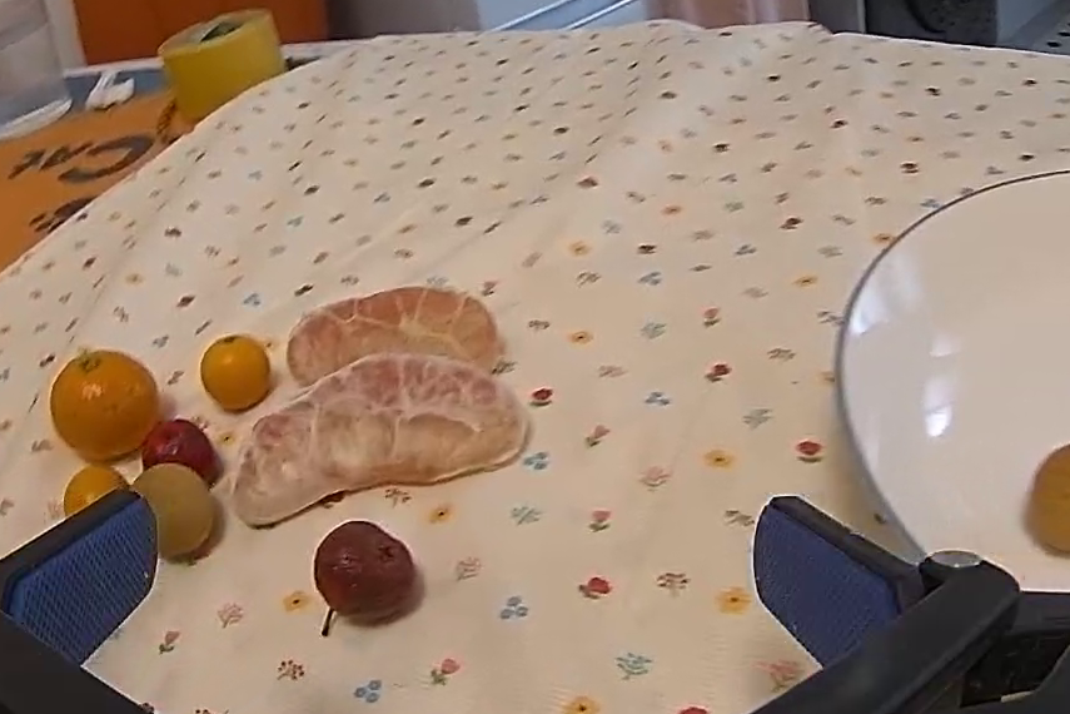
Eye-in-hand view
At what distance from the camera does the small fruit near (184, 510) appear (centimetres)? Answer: The depth is 25.5 centimetres.
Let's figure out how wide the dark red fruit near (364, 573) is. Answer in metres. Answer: 0.027 metres, roughly.
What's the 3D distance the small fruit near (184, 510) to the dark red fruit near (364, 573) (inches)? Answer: Straight line: 2.6 inches.
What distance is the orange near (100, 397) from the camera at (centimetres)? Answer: Depth: 29.6 centimetres.
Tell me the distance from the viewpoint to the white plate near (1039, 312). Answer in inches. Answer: 9.6 inches.
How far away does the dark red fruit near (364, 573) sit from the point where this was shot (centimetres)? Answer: 22.0 centimetres.
